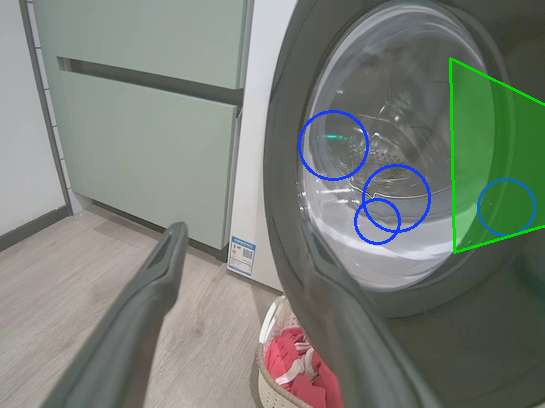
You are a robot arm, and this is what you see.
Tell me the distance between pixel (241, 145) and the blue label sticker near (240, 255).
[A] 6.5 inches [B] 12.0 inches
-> B
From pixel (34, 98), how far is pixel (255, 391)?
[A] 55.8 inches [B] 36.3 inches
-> B
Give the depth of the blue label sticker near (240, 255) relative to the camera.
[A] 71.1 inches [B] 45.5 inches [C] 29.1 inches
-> C
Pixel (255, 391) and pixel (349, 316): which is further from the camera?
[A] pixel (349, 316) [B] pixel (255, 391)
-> B
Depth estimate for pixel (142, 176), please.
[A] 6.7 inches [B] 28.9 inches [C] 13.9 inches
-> B
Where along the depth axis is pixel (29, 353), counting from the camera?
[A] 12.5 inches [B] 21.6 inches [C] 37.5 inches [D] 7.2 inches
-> B
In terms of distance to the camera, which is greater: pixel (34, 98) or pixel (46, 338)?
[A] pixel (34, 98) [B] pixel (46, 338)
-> A
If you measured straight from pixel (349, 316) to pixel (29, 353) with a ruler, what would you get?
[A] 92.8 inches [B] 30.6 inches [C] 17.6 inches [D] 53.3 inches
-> B
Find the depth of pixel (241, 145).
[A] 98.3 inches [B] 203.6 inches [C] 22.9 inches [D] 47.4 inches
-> C
